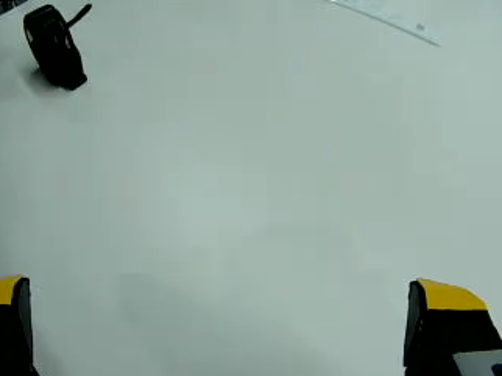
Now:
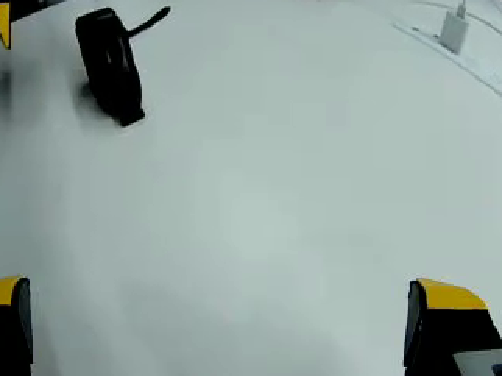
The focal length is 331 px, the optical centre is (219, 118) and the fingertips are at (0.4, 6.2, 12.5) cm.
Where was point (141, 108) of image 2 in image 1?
[84, 74]
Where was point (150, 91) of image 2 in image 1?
[87, 66]
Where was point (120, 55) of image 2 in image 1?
[63, 36]
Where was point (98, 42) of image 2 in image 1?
[46, 30]
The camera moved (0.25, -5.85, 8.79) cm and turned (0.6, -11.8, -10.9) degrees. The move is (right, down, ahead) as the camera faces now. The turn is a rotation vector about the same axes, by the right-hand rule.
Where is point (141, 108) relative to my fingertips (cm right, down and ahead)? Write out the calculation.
Same point in image 1: (84, 74)
Lens distortion: too large to triangulate
Depth by eye ≈ 29.9 cm
Right of the camera ≈ -7.2 cm
Down from the camera ≈ -0.9 cm
Offset = (right, down, depth) − fingertips = (-7.2, -0.9, 29.9) − (0.4, 6.2, 12.5) = (-7.6, -7.1, 17.4) cm
If I closed now, would that point be between the fingertips? no
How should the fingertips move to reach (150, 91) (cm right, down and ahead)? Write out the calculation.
Same point in image 1: (87, 66)
Lens distortion: too large to triangulate
Depth by eye ≈ 32.6 cm
Right of the camera ≈ -7.0 cm
Down from the camera ≈ -2.7 cm
Offset = (right, down, depth) − fingertips = (-7.0, -2.7, 32.6) − (0.4, 6.2, 12.5) = (-7.4, -8.9, 20.1) cm
If I closed now, would that point be between the fingertips? no
